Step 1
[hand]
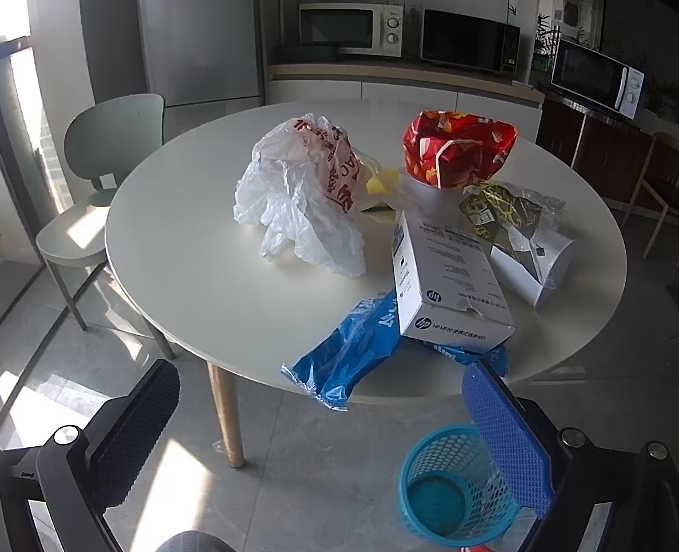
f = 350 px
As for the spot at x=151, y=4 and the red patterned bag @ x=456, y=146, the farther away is the spot at x=151, y=4.
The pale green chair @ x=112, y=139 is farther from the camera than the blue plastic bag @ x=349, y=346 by 71.6 cm.
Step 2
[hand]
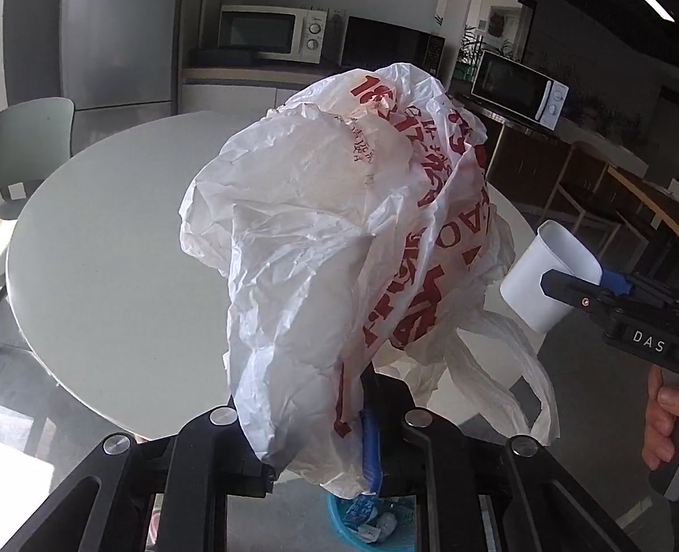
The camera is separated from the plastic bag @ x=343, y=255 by 7.7 cm.
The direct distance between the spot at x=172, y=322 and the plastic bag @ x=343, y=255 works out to 22.8 cm.
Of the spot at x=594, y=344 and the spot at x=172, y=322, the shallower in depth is the spot at x=172, y=322.
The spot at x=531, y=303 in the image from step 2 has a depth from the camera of 23.3 cm.
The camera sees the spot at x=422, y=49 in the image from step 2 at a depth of 126.9 cm.
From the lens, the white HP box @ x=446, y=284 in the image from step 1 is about 22.3 cm away.
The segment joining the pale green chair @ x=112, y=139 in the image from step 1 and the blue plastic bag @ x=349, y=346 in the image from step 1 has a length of 116.1 cm.
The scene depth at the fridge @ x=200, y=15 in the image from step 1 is 100.3 cm.
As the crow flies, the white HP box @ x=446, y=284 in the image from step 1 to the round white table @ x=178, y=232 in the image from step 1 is 28.1 cm.
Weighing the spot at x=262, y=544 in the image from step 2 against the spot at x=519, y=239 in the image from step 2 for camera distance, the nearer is the spot at x=519, y=239 in the image from step 2.
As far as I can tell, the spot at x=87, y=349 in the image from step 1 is 105.7 cm from the camera.
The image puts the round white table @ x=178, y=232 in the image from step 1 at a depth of 35.0 cm.
